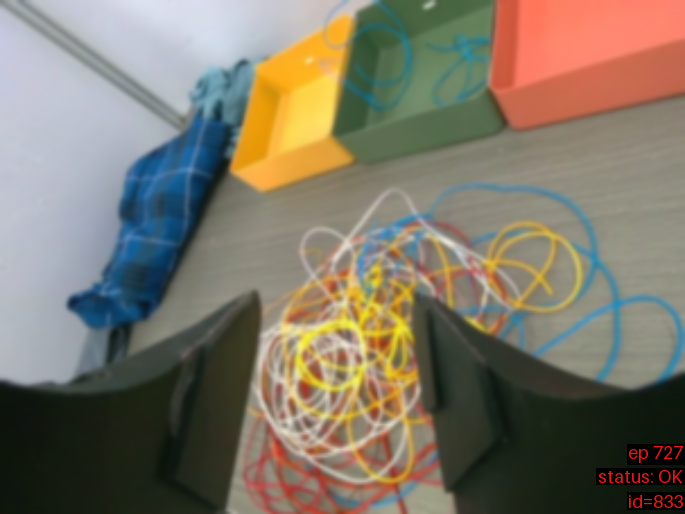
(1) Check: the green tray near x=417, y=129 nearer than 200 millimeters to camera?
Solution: No
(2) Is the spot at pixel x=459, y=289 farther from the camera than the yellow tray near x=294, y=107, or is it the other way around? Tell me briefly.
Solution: Probably the yellow tray near x=294, y=107.
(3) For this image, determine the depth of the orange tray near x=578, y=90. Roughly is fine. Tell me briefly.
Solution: I'd estimate 338 millimeters.
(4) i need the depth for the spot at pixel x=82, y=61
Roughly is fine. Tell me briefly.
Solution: It's roughly 809 millimeters from the lens.
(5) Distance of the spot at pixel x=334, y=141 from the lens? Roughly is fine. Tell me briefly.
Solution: It's roughly 485 millimeters from the lens.
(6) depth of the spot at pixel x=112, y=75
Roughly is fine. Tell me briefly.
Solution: Somewhere near 842 millimeters.
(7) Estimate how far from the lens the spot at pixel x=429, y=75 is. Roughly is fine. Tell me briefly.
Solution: Around 503 millimeters.
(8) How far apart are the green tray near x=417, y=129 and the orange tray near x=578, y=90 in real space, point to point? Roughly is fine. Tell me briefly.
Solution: They're about 145 millimeters apart.
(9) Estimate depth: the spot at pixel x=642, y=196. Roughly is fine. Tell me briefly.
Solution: Maybe 315 millimeters.
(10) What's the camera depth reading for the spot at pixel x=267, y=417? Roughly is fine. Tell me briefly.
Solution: Roughly 431 millimeters.
